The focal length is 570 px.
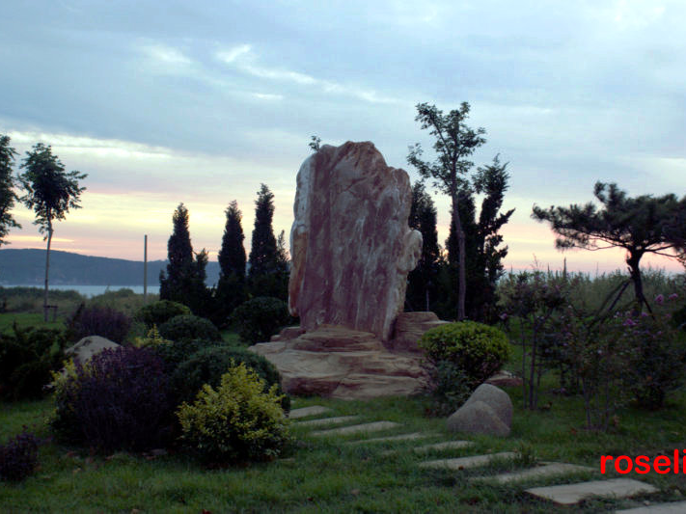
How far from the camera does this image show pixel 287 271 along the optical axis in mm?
19722

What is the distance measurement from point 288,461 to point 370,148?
8063mm

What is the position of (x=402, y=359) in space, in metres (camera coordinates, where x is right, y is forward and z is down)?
(1.08, 10.21, 1.84)

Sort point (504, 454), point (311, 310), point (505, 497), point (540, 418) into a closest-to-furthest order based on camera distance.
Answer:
point (505, 497), point (504, 454), point (540, 418), point (311, 310)

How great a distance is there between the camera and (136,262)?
59.8 m

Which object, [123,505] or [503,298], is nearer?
[123,505]

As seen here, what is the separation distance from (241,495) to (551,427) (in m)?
3.94

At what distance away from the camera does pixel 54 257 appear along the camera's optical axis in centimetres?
5874

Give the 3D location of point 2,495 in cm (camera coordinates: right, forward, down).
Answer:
(-255, 429, 179)

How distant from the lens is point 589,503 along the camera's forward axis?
3740 mm

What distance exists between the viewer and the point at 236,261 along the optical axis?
976 inches

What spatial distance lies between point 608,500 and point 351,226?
8127 millimetres

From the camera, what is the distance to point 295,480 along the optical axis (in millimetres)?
4448

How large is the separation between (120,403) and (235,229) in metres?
19.9

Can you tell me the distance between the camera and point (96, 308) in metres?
14.6

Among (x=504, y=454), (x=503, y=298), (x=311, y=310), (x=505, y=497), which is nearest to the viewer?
(x=505, y=497)

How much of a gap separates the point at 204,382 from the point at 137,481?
56.2 inches

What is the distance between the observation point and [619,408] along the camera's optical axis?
7488 millimetres

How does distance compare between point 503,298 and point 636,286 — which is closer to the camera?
point 503,298

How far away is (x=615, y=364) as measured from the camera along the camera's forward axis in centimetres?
617

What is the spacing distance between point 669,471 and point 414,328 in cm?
634

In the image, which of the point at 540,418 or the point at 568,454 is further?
the point at 540,418

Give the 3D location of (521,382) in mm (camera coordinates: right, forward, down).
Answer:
(3051, 9639, 2143)
